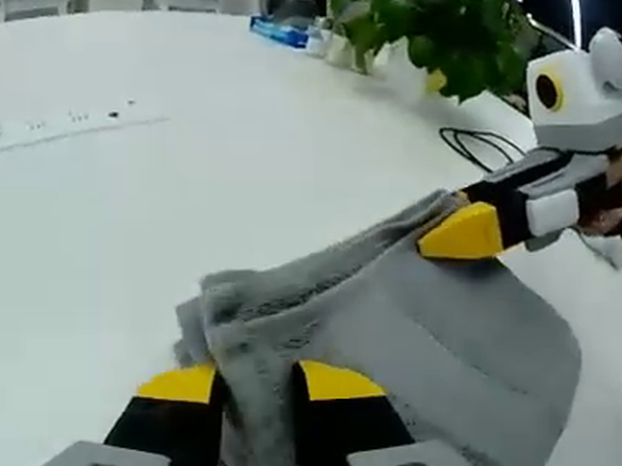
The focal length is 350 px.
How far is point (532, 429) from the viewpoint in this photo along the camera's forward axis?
0.125m

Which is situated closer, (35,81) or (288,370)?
(288,370)

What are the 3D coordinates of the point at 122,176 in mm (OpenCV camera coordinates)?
(-135, -39, 221)

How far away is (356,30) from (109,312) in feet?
1.868

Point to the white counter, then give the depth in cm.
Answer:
(5, 251), 14.0 cm

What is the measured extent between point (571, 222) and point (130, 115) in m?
0.360

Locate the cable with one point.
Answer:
(466, 151)

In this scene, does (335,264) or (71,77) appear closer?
(335,264)

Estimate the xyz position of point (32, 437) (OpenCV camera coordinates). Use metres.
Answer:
(-0.108, 0.087, 0.088)

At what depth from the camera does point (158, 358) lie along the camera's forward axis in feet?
0.463

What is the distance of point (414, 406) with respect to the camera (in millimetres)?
124

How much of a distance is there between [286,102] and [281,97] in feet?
0.052

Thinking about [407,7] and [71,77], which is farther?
[407,7]

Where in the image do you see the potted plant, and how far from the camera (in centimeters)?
(424, 22), 46.8 centimeters

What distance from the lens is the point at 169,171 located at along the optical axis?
0.794 feet

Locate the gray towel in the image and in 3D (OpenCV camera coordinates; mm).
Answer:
(416, 333), at (50, 48, 155)

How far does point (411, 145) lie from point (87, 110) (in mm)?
392

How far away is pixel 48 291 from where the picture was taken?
0.456 ft

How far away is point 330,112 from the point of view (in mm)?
437

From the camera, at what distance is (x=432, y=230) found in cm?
19.4

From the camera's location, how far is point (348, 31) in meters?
0.544
